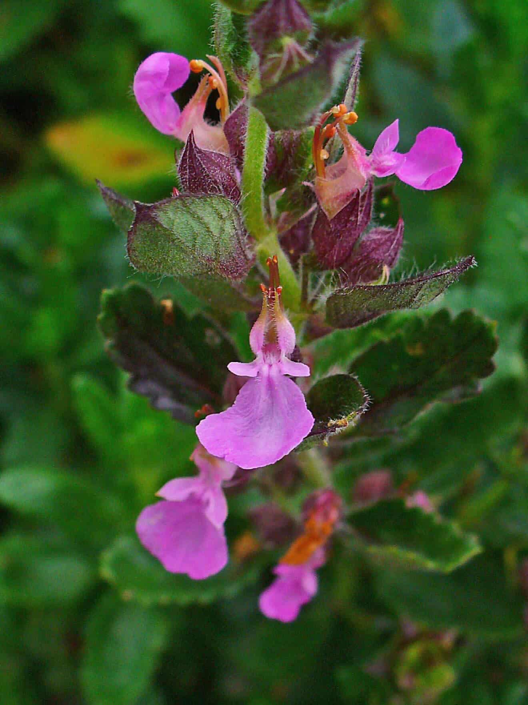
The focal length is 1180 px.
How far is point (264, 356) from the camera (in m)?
0.089
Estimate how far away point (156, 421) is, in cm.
13.4
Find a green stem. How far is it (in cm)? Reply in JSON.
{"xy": [254, 174], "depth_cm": 8.7}
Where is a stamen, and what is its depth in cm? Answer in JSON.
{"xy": [214, 82], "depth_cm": 9.3}
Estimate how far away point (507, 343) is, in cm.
13.4
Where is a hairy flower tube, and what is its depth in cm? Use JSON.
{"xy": [262, 394], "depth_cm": 8.7}
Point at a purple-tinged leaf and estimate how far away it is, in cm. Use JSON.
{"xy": [389, 296], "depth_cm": 8.6}
